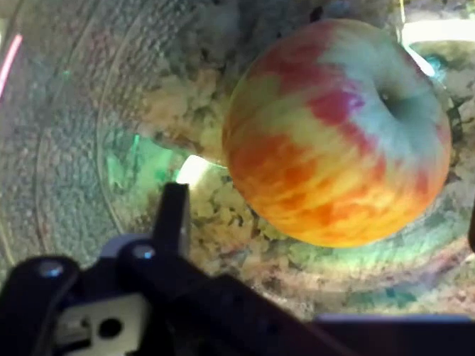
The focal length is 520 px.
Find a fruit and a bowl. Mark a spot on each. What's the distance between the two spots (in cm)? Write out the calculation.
Fruit: at (338, 130), depth ≈ 15.6 cm
Bowl: at (127, 4), depth ≈ 18.1 cm
Gap in the image plane ≈ 8.2 cm
Depth gap = 18.1 − 15.6 = 2.5 cm
Distance = √(gap in the image plane² + depth gap²) = √(8.2² + 2.5²) = 8.6 cm
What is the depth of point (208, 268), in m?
0.27
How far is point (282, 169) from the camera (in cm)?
16.3
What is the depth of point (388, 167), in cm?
15.9
